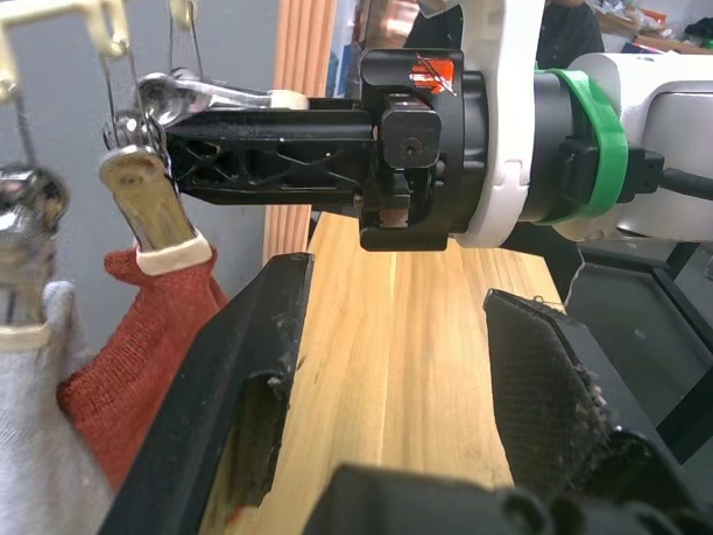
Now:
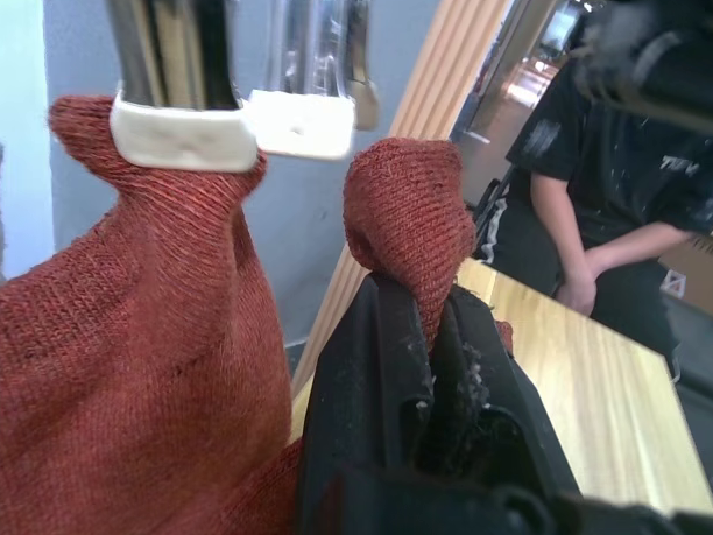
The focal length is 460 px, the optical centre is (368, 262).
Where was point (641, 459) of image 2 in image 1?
hidden
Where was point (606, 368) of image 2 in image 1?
[497, 280]
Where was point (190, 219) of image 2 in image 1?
moved
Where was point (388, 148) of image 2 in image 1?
moved
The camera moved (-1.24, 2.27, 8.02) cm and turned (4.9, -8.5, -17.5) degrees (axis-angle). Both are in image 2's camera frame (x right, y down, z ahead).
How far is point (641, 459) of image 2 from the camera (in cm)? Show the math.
Same point in image 1: hidden, so can't triangulate
Depth by eye ≈ 31.5 cm
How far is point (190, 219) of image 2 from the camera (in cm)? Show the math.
Same point in image 1: it moved, so can't triangulate
Depth by eye ≈ 7.4 cm
